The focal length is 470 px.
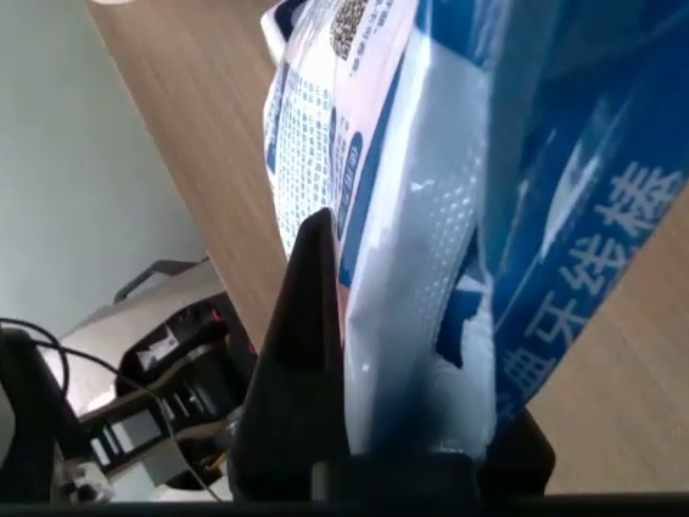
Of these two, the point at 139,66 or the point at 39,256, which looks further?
the point at 39,256

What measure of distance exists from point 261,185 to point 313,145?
1.000 feet

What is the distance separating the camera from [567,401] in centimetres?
35.1

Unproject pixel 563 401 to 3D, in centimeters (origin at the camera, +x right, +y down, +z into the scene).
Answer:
(15.8, 10.3, 35.1)

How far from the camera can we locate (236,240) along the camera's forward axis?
0.412m

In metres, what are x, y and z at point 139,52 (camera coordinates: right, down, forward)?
(-0.213, -0.215, 0.476)

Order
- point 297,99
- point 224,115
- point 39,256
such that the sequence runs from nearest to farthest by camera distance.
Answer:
1. point 297,99
2. point 224,115
3. point 39,256

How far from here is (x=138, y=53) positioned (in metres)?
0.475

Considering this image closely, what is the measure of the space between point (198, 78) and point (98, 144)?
106.3cm

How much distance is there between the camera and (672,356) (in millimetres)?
351

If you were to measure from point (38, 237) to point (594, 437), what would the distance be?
56.11 inches

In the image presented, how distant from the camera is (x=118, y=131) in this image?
1.337 meters

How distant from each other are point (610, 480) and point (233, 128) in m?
0.414

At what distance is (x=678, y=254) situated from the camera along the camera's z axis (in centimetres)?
36.6

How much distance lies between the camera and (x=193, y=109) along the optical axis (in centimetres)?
45.0

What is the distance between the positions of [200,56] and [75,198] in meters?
1.052

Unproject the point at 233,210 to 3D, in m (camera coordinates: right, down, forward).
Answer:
(-0.100, -0.043, 0.419)

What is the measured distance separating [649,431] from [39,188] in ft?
4.968

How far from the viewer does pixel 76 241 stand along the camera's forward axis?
50.40 inches

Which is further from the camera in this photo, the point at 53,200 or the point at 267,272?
the point at 53,200

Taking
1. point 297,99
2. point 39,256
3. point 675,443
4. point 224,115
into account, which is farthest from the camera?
point 39,256

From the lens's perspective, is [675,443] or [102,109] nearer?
[675,443]

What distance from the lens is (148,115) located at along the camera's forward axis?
456 millimetres
